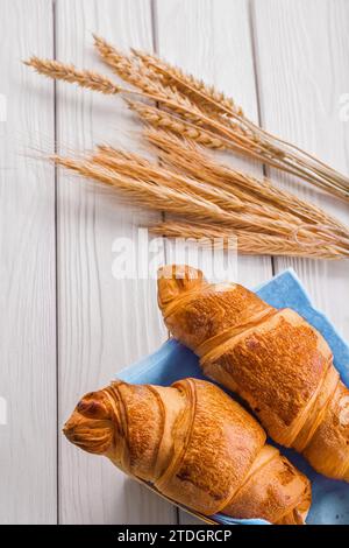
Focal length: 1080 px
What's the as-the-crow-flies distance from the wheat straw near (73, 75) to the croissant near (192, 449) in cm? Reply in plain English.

They're about 30.7 centimetres apart.

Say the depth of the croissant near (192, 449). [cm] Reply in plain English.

Roughly 63.2 centimetres from the viewpoint.

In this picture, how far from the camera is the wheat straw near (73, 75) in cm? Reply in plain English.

Close to 79.2 centimetres.

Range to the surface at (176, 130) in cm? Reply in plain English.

Close to 81.2 centimetres.

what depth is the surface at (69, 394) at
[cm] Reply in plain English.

Close to 76.5 centimetres.

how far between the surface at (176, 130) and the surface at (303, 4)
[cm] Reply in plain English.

That's roughly 18.3 centimetres.

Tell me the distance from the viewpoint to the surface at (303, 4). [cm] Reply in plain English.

Somewhere near 90.4 centimetres.

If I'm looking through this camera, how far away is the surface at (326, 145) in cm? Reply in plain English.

I'd estimate 87.4 centimetres.

